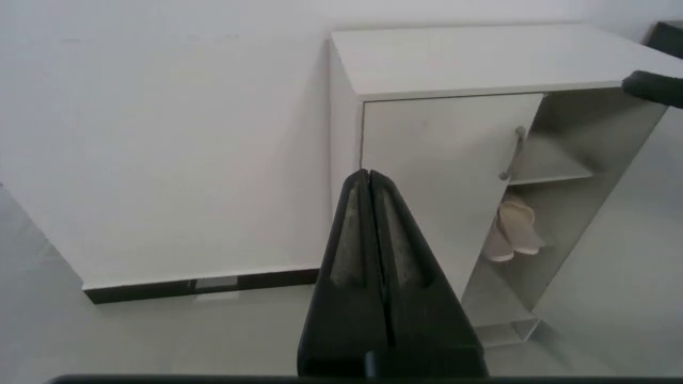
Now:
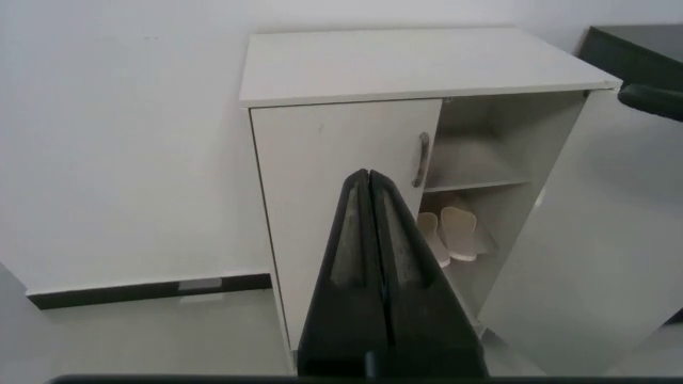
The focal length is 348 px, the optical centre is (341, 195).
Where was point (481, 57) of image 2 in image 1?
[565, 53]
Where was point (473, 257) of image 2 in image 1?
[535, 251]
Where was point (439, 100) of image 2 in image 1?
[539, 95]
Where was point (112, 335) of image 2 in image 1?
[167, 329]
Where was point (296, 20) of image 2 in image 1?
[374, 18]
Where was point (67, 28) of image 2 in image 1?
[156, 25]
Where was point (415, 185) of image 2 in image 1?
[503, 177]
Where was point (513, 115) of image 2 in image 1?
[581, 111]
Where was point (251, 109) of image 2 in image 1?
[365, 103]
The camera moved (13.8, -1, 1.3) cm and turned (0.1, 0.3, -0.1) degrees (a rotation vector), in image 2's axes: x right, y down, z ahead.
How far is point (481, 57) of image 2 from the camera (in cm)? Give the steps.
Match in image 1: (565, 53)
Lens distortion: small
Corrected for the turn = (565, 53) rotated by (-0.1, -0.3, 0.1) degrees = (563, 55)
Shift in x = 563 - 481 = 82 px
Pixels from centre = 563 - 341 = 222 px
Depth = (focal length * move right - pixels from centre * move ahead) / shift = (348 * 13.8 - 222 * 1.3) / 82 = (4802.4 - 288.6) / 82 = 4513.8 / 82 = 55.0 cm
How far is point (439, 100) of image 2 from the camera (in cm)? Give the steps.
Match in image 1: (539, 95)
Lens distortion: small
Corrected for the turn = (539, 95) rotated by (-0.1, -0.3, 0.1) degrees = (537, 96)
Shift in x = 537 - 439 = 98 px
Pixels from centre = 537 - 341 = 196 px
Depth = (focal length * move right - pixels from centre * move ahead) / shift = (348 * 13.8 - 196 * 1.3) / 98 = (4802.4 - 254.8) / 98 = 4547.6 / 98 = 46.4 cm
